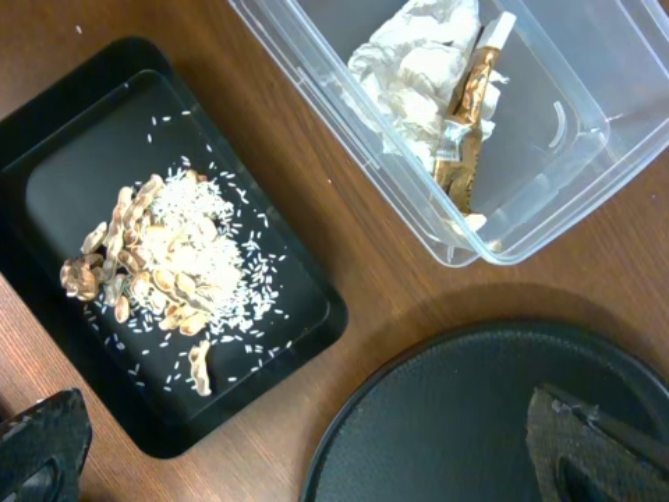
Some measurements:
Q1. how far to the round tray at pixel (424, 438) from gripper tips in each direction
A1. right: 9.8 centimetres; down: 24.1 centimetres; forward: 20.5 centimetres

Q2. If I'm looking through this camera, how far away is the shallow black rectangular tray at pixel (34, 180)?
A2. approximately 35.8 centimetres

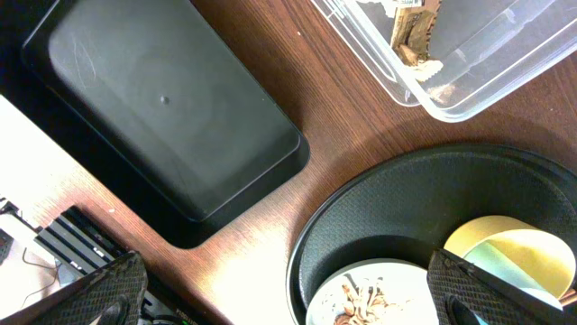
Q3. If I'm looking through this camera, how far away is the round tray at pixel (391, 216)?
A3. approximately 33.1 centimetres

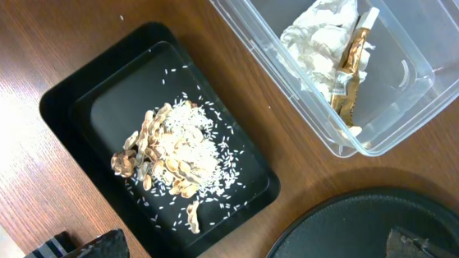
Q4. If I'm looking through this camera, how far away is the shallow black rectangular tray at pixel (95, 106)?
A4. approximately 35.8 centimetres

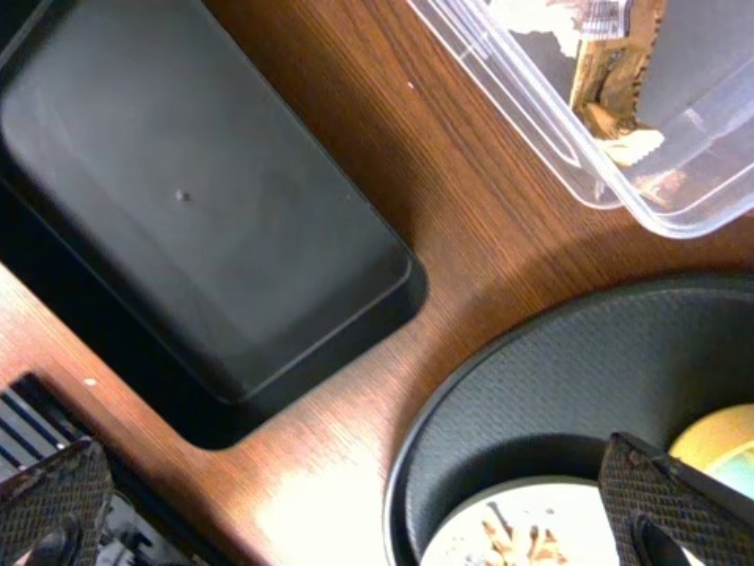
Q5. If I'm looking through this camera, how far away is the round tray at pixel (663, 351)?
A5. approximately 30.9 centimetres

